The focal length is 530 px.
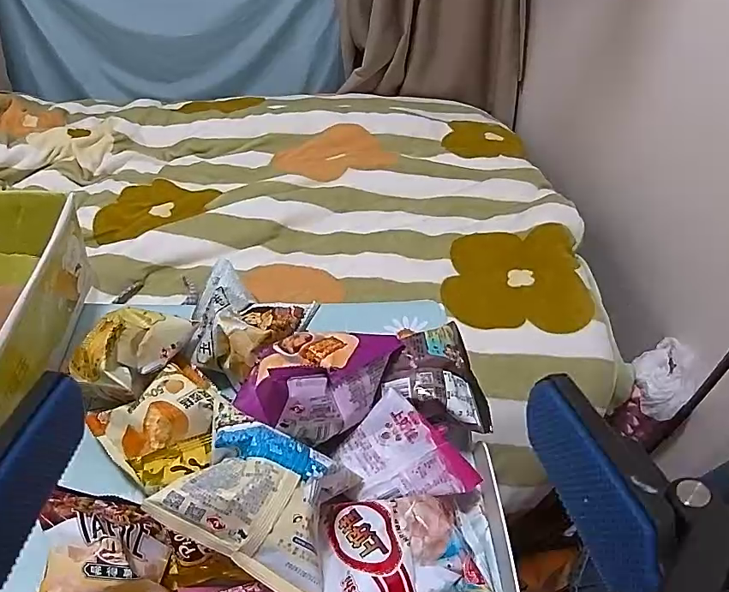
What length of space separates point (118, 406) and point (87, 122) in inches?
42.06

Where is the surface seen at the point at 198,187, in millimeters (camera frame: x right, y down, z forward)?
(-349, -226, 1049)

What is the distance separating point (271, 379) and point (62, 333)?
0.282 m

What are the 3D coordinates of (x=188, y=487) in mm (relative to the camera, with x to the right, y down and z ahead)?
(-91, 106, 259)

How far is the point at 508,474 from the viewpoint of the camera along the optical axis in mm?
744

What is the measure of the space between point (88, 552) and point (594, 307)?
30.99 inches

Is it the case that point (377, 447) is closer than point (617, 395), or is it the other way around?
point (377, 447)

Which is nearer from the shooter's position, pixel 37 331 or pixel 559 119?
pixel 37 331

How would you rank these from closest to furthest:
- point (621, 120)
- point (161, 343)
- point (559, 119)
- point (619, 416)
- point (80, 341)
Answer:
point (161, 343)
point (80, 341)
point (619, 416)
point (621, 120)
point (559, 119)

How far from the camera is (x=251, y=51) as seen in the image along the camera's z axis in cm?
155.1

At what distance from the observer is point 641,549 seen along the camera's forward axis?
70mm

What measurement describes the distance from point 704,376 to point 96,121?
1.502 m

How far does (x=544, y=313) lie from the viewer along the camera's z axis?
2.650 feet

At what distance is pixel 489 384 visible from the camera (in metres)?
0.743

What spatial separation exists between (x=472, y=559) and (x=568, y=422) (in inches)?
9.07

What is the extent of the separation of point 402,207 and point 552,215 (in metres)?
0.297

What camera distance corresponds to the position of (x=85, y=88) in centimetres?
150.4

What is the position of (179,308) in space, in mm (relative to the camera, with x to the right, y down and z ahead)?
(-202, 17, 553)

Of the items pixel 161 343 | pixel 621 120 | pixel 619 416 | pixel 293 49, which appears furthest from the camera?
pixel 293 49

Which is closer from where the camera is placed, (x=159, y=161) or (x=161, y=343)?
(x=161, y=343)

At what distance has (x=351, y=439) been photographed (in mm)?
386

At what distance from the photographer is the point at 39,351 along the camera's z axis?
1.360ft

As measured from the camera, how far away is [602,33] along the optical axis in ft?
3.533
